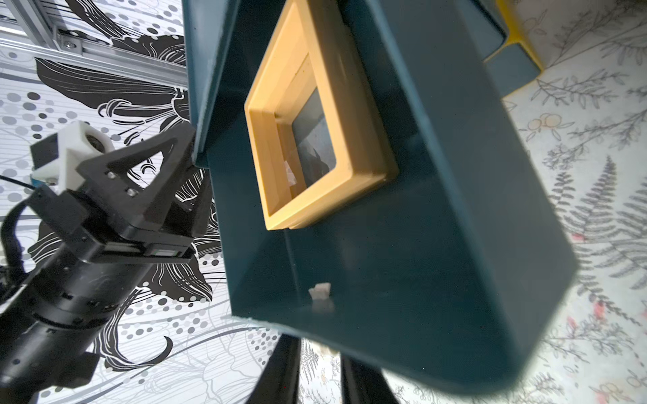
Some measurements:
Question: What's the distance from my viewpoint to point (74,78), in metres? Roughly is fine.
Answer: The depth is 0.45 m.

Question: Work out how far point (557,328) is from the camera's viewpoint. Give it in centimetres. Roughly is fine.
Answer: It's 18 cm away.

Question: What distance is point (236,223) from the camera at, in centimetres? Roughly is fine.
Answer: Somewhere near 19 cm.

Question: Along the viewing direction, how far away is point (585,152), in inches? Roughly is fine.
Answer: Somewhere near 6 in.

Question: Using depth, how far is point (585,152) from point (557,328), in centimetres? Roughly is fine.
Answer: approx 13 cm

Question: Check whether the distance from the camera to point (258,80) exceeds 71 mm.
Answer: yes

